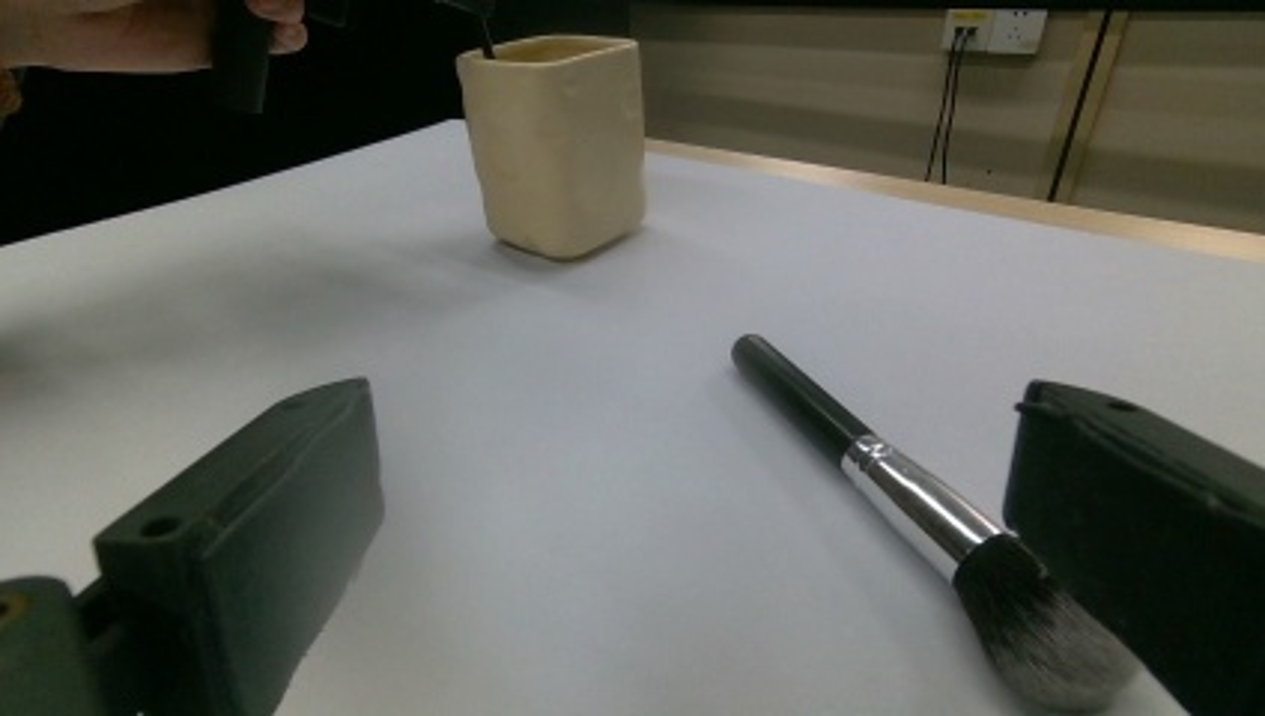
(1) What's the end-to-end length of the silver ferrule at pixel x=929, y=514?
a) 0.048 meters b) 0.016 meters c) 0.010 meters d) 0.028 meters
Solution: a
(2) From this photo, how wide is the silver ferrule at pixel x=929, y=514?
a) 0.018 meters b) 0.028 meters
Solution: a
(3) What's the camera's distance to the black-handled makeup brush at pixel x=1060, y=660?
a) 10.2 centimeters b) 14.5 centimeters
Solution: b
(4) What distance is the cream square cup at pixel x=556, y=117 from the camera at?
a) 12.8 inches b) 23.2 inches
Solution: a
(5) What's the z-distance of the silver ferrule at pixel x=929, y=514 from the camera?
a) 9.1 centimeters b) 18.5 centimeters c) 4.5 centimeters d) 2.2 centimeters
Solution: b
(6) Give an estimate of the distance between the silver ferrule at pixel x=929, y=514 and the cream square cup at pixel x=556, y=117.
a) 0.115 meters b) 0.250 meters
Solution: b
